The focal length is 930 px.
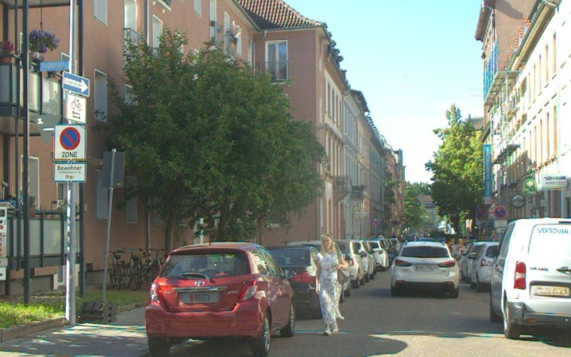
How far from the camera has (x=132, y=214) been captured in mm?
30576

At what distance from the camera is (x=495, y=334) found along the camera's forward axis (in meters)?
15.6

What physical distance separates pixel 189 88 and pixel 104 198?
409cm

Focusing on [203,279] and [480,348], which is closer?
[203,279]

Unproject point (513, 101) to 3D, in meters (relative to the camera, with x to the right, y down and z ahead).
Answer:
(14.85, -4.76, 62.99)

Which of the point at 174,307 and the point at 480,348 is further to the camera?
the point at 480,348

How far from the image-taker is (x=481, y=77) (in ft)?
224

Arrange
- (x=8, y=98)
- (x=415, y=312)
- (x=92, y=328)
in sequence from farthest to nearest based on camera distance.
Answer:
(x=415, y=312), (x=8, y=98), (x=92, y=328)

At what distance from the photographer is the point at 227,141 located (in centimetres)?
2605

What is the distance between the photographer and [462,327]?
656 inches

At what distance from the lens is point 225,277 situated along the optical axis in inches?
489

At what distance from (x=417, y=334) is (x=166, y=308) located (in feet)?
14.8

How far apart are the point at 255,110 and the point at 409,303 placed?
6738 millimetres

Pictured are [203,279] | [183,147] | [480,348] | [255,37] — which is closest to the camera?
[203,279]

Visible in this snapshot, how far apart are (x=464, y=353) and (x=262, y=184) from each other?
1362 cm

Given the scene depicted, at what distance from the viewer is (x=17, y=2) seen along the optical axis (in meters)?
20.6

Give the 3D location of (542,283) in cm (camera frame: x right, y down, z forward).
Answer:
(388, 152, 1448)

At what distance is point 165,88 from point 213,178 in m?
2.80

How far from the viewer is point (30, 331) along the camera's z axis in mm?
14133

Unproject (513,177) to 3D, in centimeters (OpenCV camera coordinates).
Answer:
(1291, -4, 5452)

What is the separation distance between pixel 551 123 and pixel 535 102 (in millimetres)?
6120

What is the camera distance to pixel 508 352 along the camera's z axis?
1313 cm

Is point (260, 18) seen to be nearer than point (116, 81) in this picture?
No
